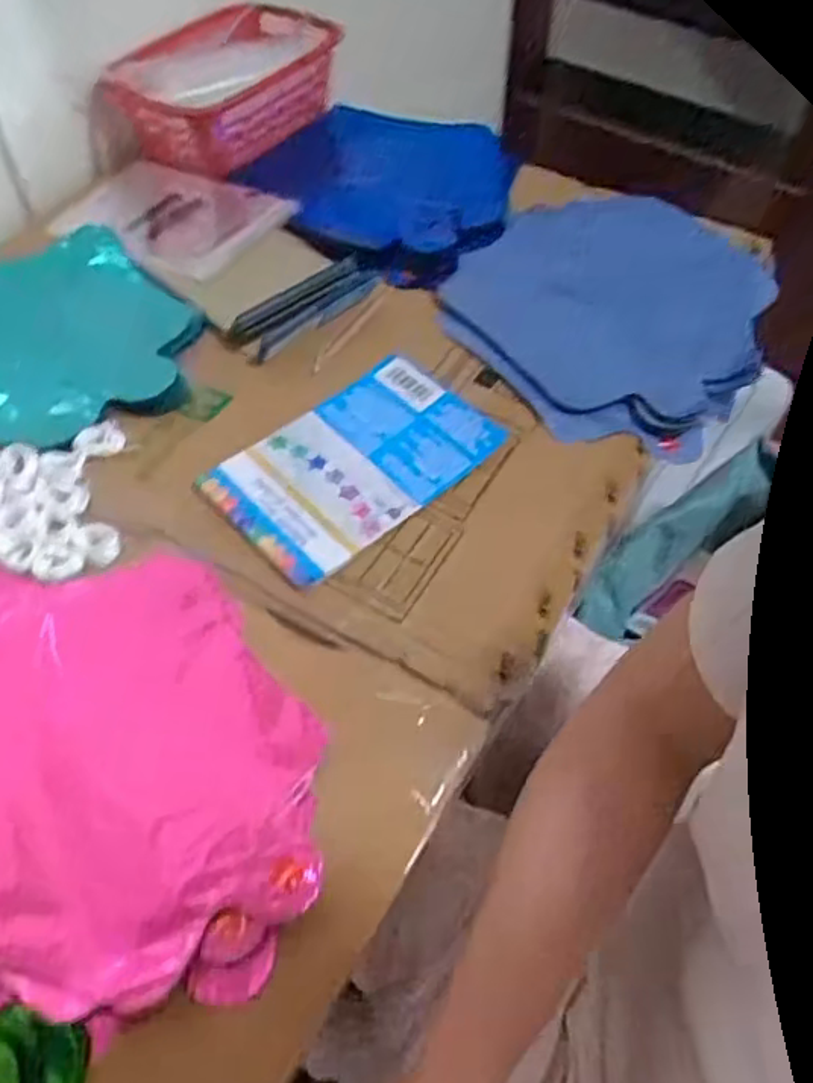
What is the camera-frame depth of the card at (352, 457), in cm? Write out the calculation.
Edges: (249, 542), (454, 392)
True size across the view ≈ 17.2 cm
Size in pixels = √((454 - 249)² + (542 - 392)²) = 254 px
Focal length ≈ 860 px
Depth = focal length × true size / size in pixels = 860 × 17.2 / 254 = 58.2 cm
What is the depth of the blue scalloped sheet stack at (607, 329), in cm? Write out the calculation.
Edges: (438, 297), (776, 297)
True size across the view ≈ 28.0 cm
Size in pixels = 776 - 438 = 338 px
Depth = focal length × true size / size in pixels = 860 × 28.0 / 338 = 71.2 cm
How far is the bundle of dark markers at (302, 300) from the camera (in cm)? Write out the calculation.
Edges: (228, 338), (358, 261)
True size across the view ≈ 11.8 cm
Size in pixels = √((358 - 228)² + (338 - 261)²) = 151 px
Depth = focal length × true size / size in pixels = 860 × 11.8 / 151 = 67.2 cm
